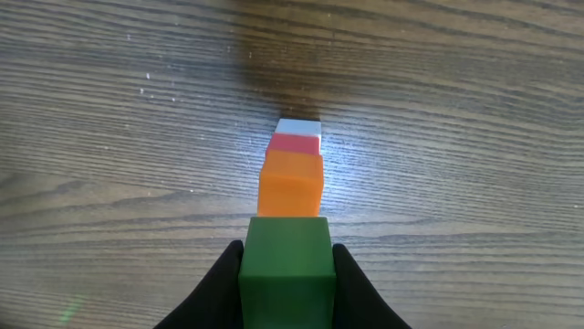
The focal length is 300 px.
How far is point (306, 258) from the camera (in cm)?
8.6
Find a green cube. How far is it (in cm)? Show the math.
Pixel: (286, 272)
Opposite edges: (240, 273), (334, 273)
Size in pixels = 334 - 240 = 94 px
Physical size ≈ 2.5 cm
Distance from the camera = focal length × physical size / size in pixels = 300 × 2.5 / 94 = 8.0 cm
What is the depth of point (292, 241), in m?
0.09
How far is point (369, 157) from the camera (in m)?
0.19
